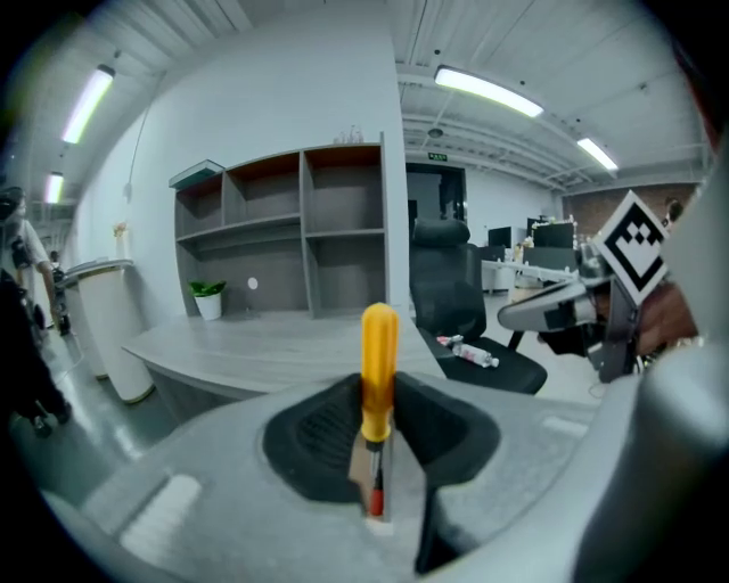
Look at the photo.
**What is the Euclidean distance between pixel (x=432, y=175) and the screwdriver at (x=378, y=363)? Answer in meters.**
Approx. 4.02 meters

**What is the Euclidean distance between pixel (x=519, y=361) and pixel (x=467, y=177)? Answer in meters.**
Approx. 3.40 meters

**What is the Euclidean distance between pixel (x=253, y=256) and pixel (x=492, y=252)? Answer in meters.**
Approx. 3.03 meters

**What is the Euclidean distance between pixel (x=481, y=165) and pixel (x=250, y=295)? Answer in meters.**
Approx. 3.89 meters

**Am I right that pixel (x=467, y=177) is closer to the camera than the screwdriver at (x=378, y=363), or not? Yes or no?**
No

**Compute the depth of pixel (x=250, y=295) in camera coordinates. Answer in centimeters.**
Approx. 64 centimeters

